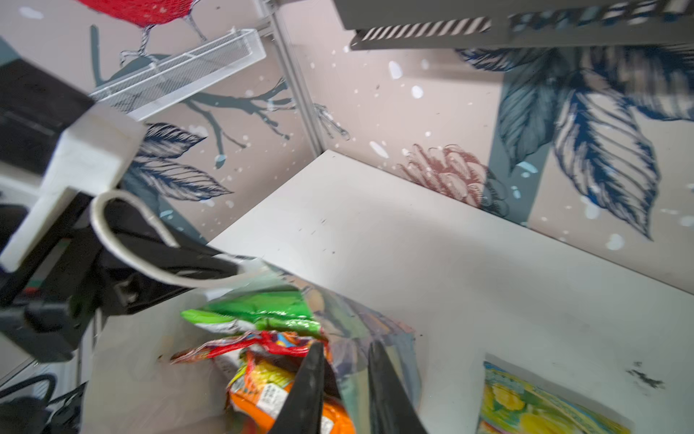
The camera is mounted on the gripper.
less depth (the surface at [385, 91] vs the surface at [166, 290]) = surface at [166, 290]
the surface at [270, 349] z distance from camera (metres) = 0.214
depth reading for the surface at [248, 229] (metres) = 0.664
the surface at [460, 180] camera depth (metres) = 0.522
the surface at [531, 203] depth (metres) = 0.435
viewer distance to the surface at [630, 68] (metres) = 0.270
